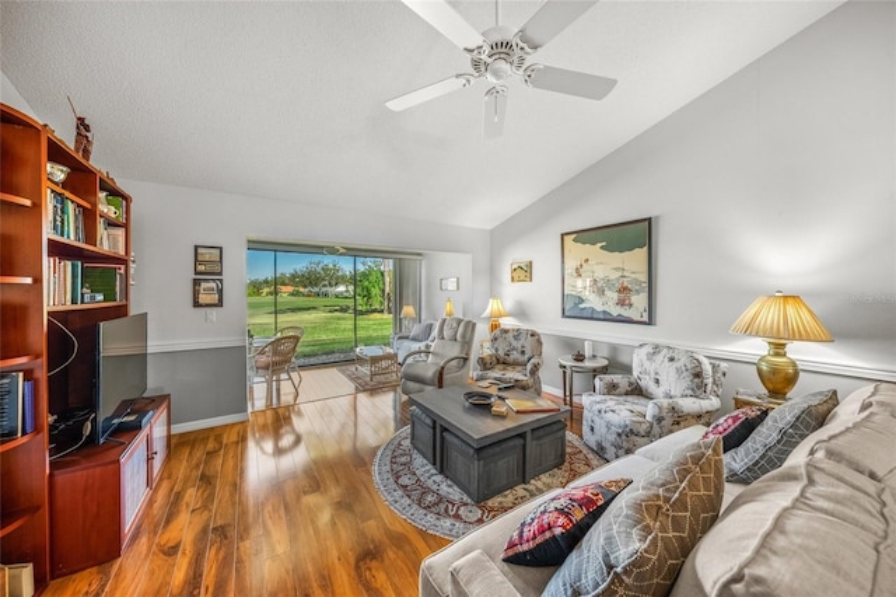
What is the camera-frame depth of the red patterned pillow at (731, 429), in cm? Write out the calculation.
Edges: (722, 453), (768, 407)
Physical size across the view: about 29.7 cm
Apparent size = sqrt((768 - 722)^2 + (453 - 407)^2) = 65 px
Focal length: about 330 px
Depth = focal length * physical size / apparent size = 330 * 29.7 / 65 = 150.8 cm
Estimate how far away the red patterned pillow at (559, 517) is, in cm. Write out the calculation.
Edges: (502, 559), (632, 481)
Physical size across the view: about 44.0 cm
Apparent size = sqrt((632 - 502)^2 + (559 - 481)^2) = 152 px
Depth = focal length * physical size / apparent size = 330 * 44.0 / 152 = 95.5 cm
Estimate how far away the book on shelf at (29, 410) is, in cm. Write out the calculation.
Edges: (28, 379), (28, 433)
Physical size across the view: about 23.0 cm
Apparent size = 433 - 379 = 54 px
Depth = focal length * physical size / apparent size = 330 * 23.0 / 54 = 140.6 cm
